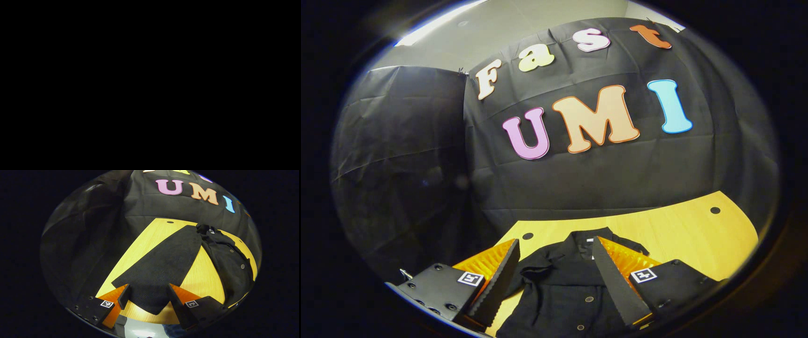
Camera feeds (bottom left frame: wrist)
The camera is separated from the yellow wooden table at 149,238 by 11.4 inches.
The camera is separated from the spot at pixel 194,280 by 5.5 inches.
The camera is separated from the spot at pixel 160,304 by 4.1 inches.
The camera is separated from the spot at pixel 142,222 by 29.7 inches.
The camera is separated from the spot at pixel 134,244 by 10.2 inches.
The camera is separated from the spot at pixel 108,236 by 20.1 inches.
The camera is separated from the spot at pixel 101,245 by 17.7 inches.
